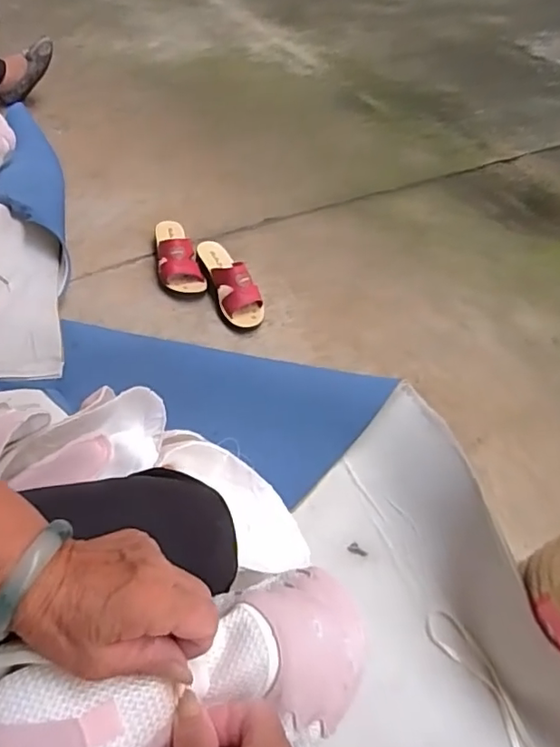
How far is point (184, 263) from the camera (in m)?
1.141
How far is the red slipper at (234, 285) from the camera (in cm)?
112.4
